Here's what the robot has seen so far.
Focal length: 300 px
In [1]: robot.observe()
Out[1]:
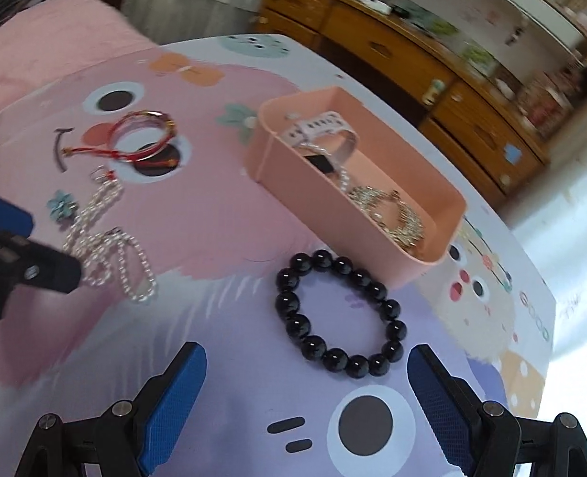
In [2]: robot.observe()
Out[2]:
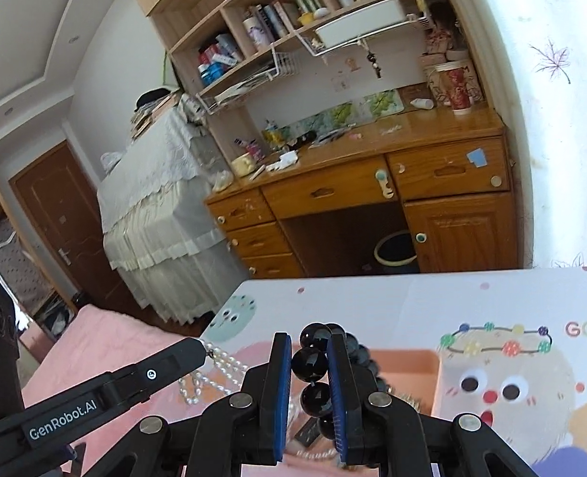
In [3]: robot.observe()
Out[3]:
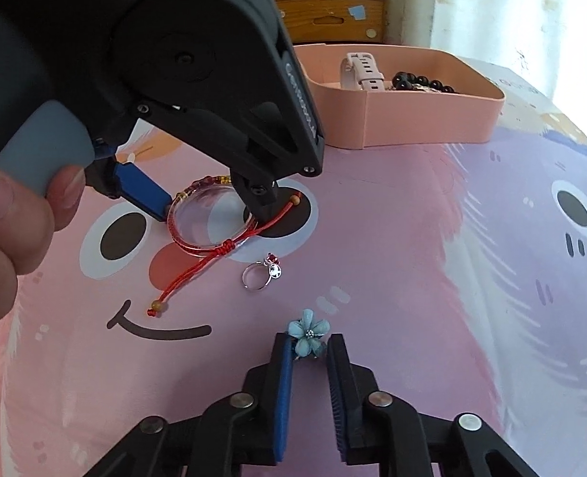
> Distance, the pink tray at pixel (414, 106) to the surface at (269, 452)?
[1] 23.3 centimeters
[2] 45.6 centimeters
1
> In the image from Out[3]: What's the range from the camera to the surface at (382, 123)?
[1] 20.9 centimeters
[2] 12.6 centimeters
1
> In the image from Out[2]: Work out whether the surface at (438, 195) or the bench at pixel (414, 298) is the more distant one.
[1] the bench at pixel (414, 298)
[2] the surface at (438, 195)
2
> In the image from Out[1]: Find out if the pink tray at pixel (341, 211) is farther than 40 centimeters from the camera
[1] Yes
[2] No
2
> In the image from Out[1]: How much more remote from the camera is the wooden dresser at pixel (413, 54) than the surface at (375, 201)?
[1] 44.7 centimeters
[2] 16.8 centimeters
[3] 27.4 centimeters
1
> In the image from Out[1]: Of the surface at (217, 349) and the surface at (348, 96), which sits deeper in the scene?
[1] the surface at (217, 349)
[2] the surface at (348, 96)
2
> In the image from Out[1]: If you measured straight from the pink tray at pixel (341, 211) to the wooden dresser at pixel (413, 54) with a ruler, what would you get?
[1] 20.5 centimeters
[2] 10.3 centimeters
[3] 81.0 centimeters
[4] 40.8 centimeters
3
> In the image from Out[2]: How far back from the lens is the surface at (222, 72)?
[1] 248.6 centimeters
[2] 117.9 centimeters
2
